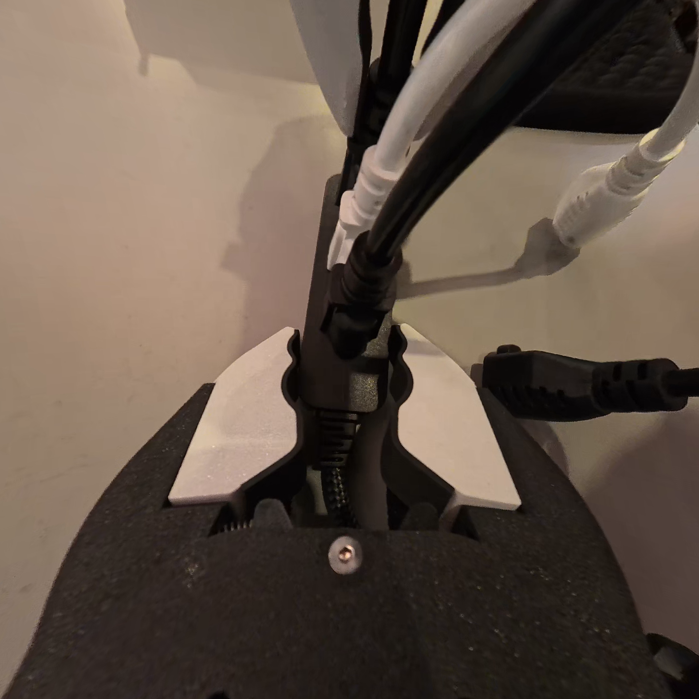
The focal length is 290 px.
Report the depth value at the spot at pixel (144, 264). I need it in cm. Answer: about 15.3 cm
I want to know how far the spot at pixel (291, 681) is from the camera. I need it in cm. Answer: about 3.7 cm
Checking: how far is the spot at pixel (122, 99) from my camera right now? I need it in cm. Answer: about 17.8 cm
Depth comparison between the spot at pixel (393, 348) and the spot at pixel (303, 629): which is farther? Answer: the spot at pixel (393, 348)
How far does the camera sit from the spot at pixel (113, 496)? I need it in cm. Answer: about 6.1 cm
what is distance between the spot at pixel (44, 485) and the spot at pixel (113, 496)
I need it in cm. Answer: about 10.4 cm
